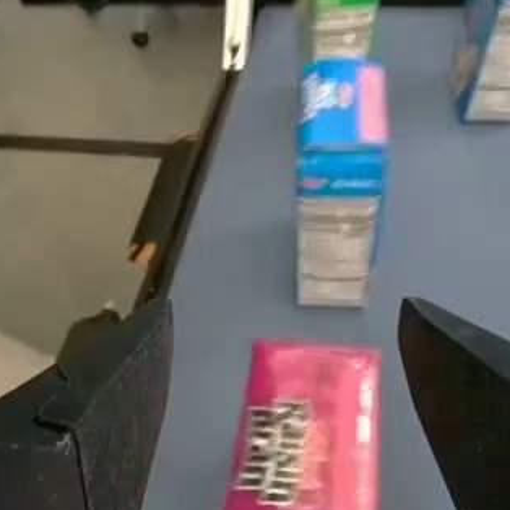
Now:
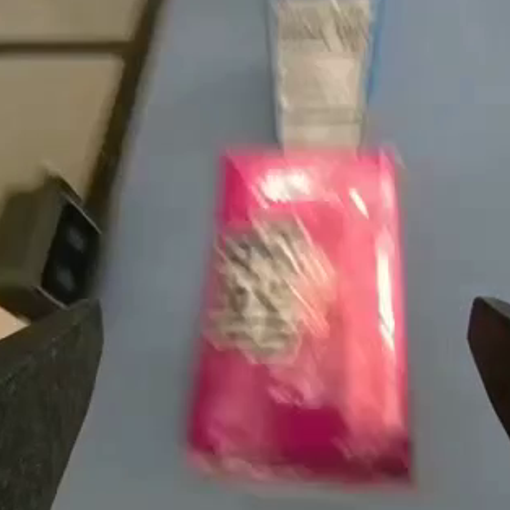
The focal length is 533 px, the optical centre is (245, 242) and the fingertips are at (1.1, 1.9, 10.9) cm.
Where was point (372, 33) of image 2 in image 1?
[375, 220]
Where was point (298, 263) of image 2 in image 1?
[304, 432]
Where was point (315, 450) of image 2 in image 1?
out of view
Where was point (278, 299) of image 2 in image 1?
[287, 459]
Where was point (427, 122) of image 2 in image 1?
[424, 282]
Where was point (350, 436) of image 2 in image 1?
out of view
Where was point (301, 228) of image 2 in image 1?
[308, 406]
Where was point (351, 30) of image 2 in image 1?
[358, 220]
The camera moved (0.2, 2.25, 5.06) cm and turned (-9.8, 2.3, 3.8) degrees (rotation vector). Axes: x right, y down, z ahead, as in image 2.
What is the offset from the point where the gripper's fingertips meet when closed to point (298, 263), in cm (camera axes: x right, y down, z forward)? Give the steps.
Match in image 1: (304, 432)
Lens distortion: small
With the camera's turn undone = (304, 432) rotated by (9.8, -2.3, -3.8) degrees = (289, 330)
Shift in y = 330 − 263 = 67 px
Pixels from centre = 330 − 242 = 88 px
Depth = (focal length × move down − pixels from centre × move ahead) / shift = (533 × 2.25 − 88 × 5.06) / 67 = (1199.25 − 445.28) / 67 = 753.97 / 67 = 11.3 cm
Right of the camera = (x − centre x) × depth / focal length = (298 − 245) × 11.3 / 533 = 1.1 cm
Down from the camera = (y − centre y) × depth / focal length = (263 − 242) × 11.3 / 533 = 0.4 cm
Offset = (right, down, depth) − fingertips = (1.1, 0.4, 11.3) − (1.1, 1.9, 10.9) = (0.0, -1.5, 0.4) cm
If I closed now, would that point be between the fingertips? maybe
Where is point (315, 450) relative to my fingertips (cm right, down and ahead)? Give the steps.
Match in image 1: out of view, so can't triangulate
Depth ≈ 9.6 cm
Right of the camera = (x − centre x) × depth / focal length = (315 − 245) × 9.6 / 533 = 1.3 cm
Down from the camera = (y − centre y) × depth / focal length = (450 − 242) × 9.6 / 533 = 3.7 cm
Offset = (right, down, depth) − fingertips = (1.3, 3.7, 9.6) − (1.1, 1.9, 10.9) = (0.2, 1.8, -1.3) cm
If I closed now, would that point be between the fingertips? maybe
